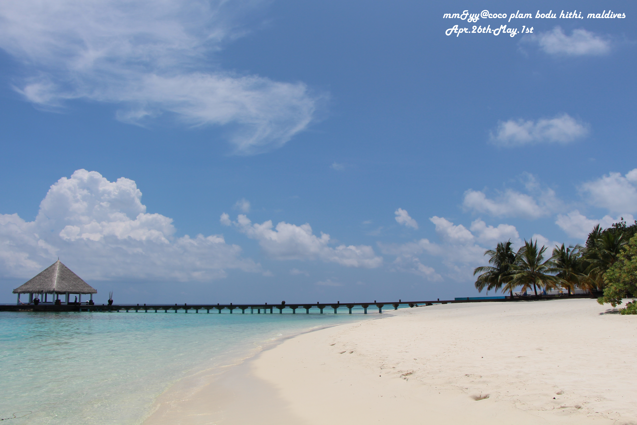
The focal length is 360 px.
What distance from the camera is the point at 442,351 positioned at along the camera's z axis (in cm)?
715

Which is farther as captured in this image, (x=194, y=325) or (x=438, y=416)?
(x=194, y=325)

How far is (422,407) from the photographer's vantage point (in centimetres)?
419

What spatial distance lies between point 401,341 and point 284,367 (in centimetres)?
307

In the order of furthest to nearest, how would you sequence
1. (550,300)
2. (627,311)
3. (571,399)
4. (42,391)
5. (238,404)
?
(550,300)
(627,311)
(42,391)
(238,404)
(571,399)

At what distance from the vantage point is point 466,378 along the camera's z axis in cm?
495

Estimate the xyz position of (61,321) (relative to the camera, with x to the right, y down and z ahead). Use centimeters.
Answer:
(-2091, 886, 2933)

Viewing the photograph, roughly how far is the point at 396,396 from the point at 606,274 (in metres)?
13.6

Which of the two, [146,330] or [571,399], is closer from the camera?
[571,399]

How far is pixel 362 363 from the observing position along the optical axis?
697 cm

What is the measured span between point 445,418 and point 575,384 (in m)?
1.76

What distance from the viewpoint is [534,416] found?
11.6 ft

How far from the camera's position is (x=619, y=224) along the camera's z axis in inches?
1292

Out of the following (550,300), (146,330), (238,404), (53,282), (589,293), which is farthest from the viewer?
(53,282)

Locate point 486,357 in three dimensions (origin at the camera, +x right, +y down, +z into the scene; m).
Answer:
(2.91, 2.50, 6.23)

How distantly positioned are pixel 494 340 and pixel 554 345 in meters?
1.42

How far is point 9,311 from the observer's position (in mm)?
44125

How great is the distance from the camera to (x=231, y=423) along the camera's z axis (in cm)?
450

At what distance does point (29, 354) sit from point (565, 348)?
1514cm

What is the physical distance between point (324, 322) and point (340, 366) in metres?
21.8

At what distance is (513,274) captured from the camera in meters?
31.9

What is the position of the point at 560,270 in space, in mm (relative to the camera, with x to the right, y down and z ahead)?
(20019, 4823, 29781)

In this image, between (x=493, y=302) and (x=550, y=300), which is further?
(x=493, y=302)
